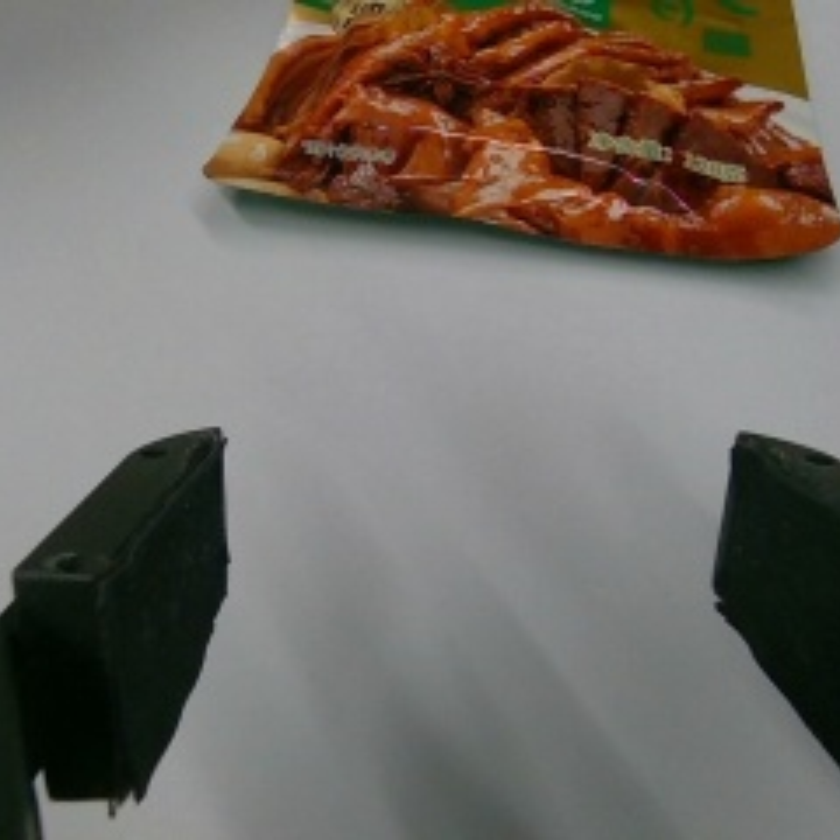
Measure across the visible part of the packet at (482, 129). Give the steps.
Physical size ~ 16.3 cm
Opposite edges: (232, 129), (810, 129)
Size in pixels = 810 - 232 = 578 px
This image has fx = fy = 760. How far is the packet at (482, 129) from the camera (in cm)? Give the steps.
Distance from the camera = focal length * physical size / size in pixels = 760 * 16.3 / 578 = 21.4 cm
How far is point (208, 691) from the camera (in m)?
0.14
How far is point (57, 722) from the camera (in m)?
0.07
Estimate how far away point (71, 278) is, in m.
0.20
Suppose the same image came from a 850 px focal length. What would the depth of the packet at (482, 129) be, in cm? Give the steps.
Distance from the camera = focal length * physical size / size in pixels = 850 * 16.3 / 578 = 24.0 cm
